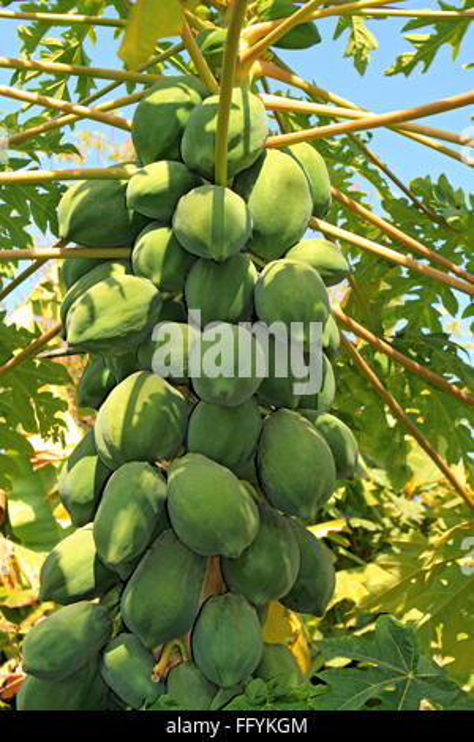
> Bigger object, the cluster of papaya @ (x=188, y=427) or the green papaya @ (x=163, y=592)? answer pls
(A) the green papaya
(B) the cluster of papaya
(B)
> Tell me how wide the green papaya @ (x=163, y=592) is.
(A) 0.18 meters
(B) 0.12 meters
(B)
> Not the length, the width: how wide is the cluster of papaya @ (x=188, y=427)?
(A) 0.11 meters
(B) 0.47 meters
(C) 0.22 meters
(D) 0.05 meters
(B)
